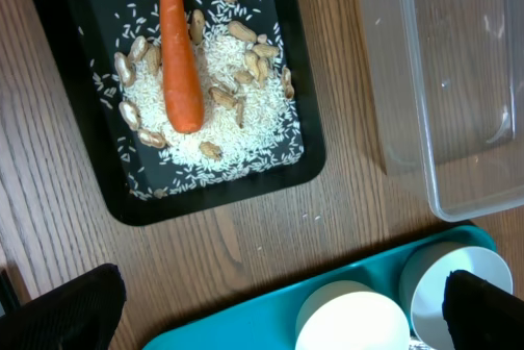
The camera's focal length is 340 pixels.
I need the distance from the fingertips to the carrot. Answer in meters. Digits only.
0.210

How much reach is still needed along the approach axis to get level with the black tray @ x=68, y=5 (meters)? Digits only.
0.223

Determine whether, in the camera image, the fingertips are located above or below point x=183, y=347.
Above.

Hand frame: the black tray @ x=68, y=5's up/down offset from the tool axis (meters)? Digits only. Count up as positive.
+0.067

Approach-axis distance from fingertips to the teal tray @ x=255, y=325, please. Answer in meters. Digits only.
0.172

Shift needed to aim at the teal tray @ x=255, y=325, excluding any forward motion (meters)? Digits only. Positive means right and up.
[-0.031, -0.236]

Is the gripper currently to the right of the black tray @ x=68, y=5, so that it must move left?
Yes.

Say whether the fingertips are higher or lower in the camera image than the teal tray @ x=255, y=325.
Higher.

